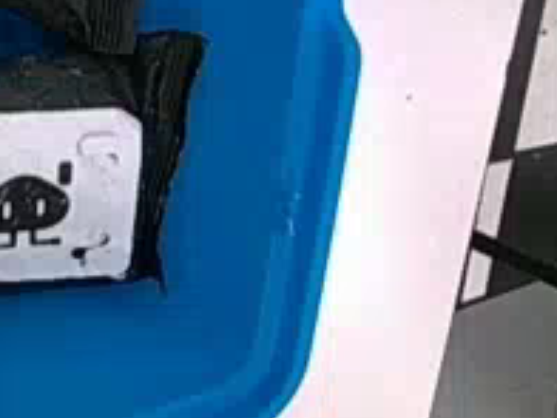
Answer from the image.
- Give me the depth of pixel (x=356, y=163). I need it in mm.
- About 284 mm
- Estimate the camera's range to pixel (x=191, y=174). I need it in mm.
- About 196 mm
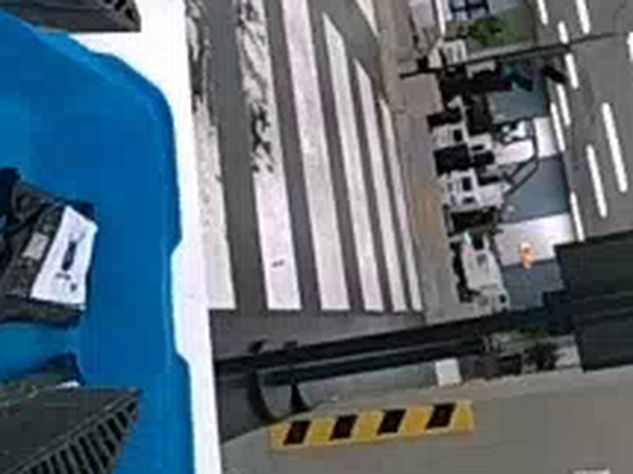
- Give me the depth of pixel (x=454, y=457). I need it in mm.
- About 2311 mm
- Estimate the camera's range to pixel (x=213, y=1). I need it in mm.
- About 2764 mm
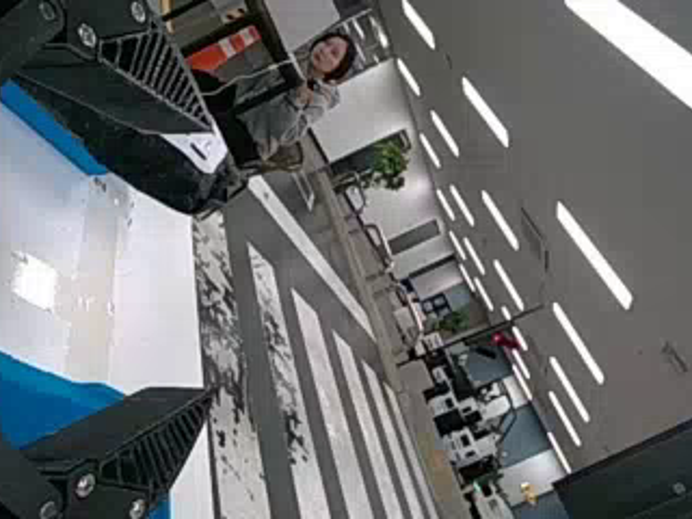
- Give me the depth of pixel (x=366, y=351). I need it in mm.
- About 5957 mm
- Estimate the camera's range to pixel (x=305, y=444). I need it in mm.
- About 2847 mm
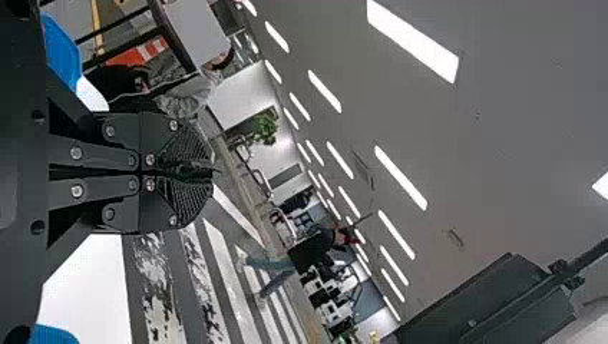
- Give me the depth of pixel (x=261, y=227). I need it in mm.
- About 7234 mm
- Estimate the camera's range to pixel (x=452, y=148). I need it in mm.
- About 3110 mm
